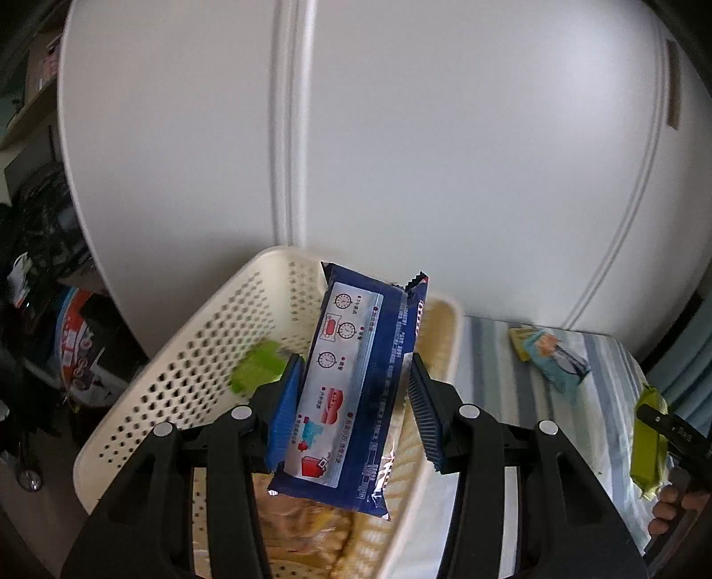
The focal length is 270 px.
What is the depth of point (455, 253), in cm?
30.9
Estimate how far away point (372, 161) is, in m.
0.250
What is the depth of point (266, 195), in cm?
28.0
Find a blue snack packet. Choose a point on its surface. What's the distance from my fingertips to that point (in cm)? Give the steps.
Where the fingertips would meet: pixel (352, 363), depth ≈ 13.1 cm
Blue snack packet: pixel (337, 463), depth ≈ 9.0 cm
Ahead = object depth − fingertip depth = 9.0 − 13.1 = -4.1 cm
Right of the fingertips ≈ -0.6 cm
Down from the fingertips ≈ 3.0 cm
Straight-line distance = √(ahead² + right² + down²) = √((-4.1)² + (-0.6)² + 3.0²) = 5.1 cm
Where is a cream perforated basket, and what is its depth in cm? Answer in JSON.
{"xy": [273, 298], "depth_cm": 28.7}
